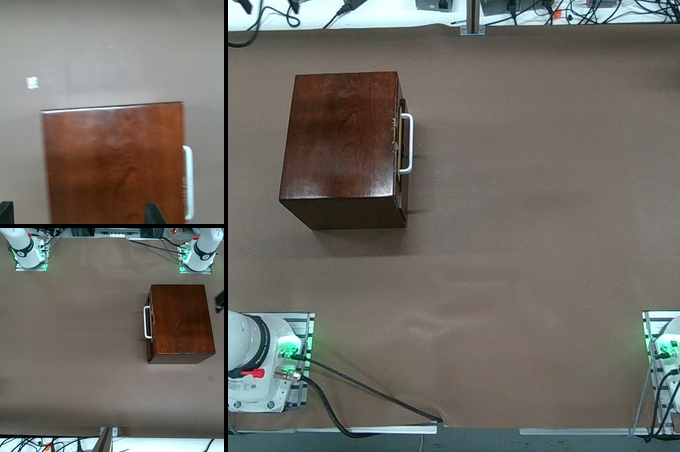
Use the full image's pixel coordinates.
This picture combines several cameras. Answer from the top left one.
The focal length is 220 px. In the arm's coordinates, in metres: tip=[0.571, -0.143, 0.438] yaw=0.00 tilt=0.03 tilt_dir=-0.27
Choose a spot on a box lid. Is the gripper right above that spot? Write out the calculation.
Box lid: pixel (114, 179)
Going straight down, the gripper lands at: (84, 146)
Gap right in the picture ≈ 0.054 m
Gap up in the picture ≈ -0.062 m
Picture right, in the arm's axes = (cos(yaw), sin(yaw)) = (cos(0.00), sin(0.00)) = (1.000, 0.000)
Picture up, in the arm's axes = (-sin(yaw), cos(yaw)) = (0.000, 1.000)
Move = gap right × picture right + gap up × picture up = 0.054 × (1.000, 0.000) + (-0.062) × (0.000, 1.000) = (0.054, -0.062) m
Goal = tip + move = (0.571, -0.143) + (0.054, -0.062) = (0.625, -0.205) m
Length of the move = √(0.054² + (-0.062)²) = 0.082 m
Lined up (within 0.02 m)? 0.082 ≥ 0.02, so no
